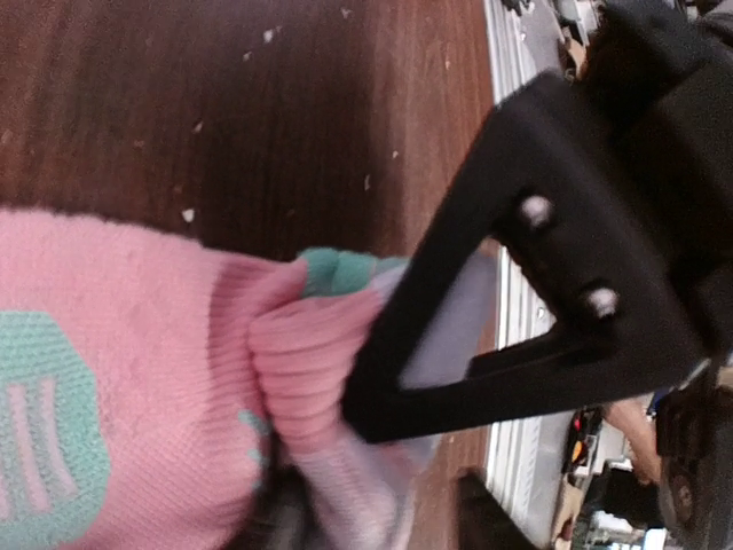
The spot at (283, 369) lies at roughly 3 inches from the camera.
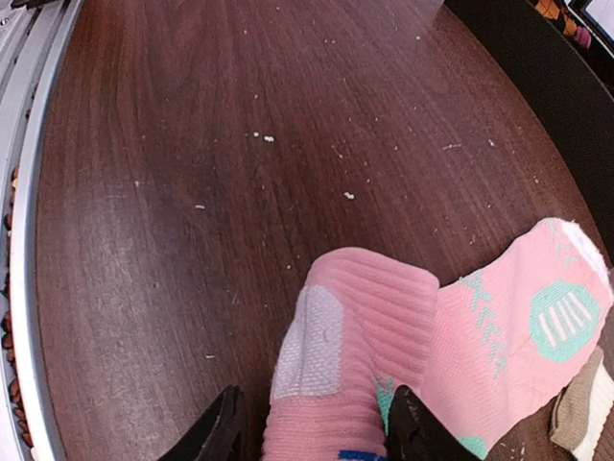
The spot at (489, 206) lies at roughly 7 inches from the camera.
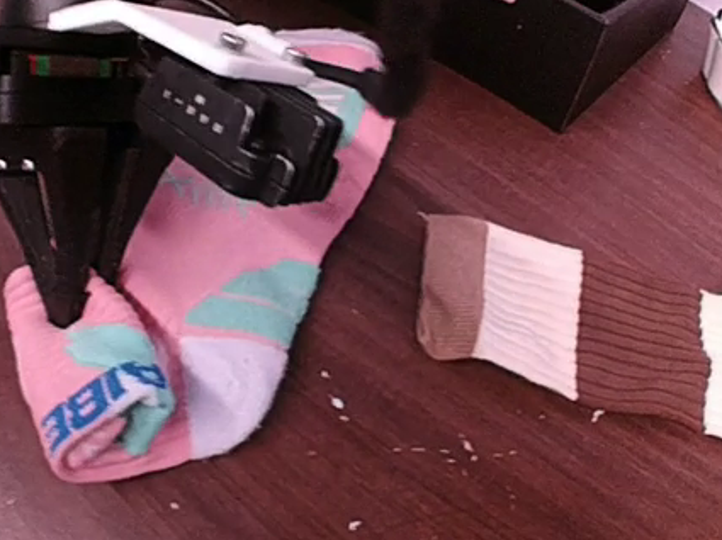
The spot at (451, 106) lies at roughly 12 inches from the camera.
